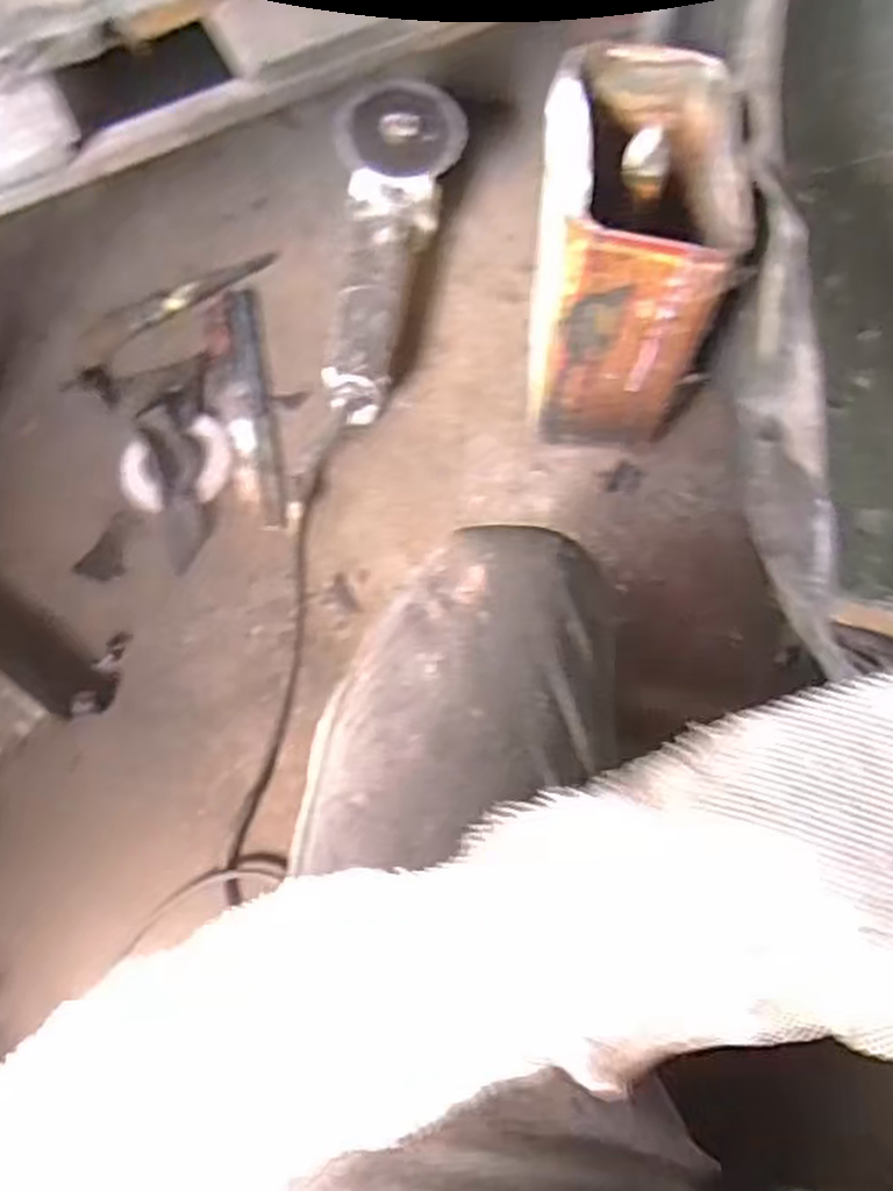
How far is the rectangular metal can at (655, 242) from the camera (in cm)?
70.9
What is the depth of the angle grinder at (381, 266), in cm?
80.9
